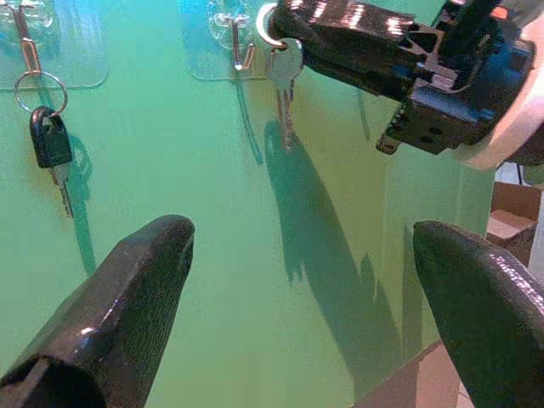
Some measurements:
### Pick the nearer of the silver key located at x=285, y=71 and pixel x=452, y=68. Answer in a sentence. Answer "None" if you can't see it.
Pixel x=452, y=68 is the nearer one.

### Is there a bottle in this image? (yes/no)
No.

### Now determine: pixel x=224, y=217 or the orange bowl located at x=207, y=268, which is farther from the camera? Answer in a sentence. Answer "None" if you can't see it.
None

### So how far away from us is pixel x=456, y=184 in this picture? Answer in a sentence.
The depth is 335 mm.

